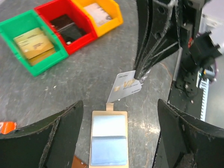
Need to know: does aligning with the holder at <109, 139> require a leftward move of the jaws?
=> yep
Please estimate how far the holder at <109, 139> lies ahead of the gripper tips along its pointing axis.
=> 6.3 cm
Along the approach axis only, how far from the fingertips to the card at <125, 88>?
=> 6.2 cm
